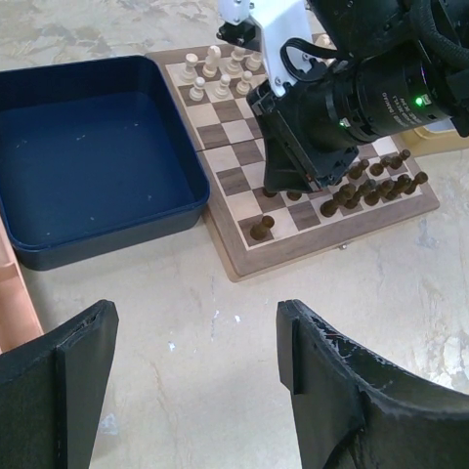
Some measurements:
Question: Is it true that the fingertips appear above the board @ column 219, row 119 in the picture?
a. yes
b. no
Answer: b

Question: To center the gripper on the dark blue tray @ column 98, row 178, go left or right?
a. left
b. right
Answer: a

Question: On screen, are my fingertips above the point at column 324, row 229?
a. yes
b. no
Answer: b

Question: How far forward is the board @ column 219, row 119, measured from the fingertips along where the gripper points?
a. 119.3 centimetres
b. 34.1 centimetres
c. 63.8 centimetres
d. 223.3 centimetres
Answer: b

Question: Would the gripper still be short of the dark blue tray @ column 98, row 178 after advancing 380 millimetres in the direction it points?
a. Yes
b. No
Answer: b

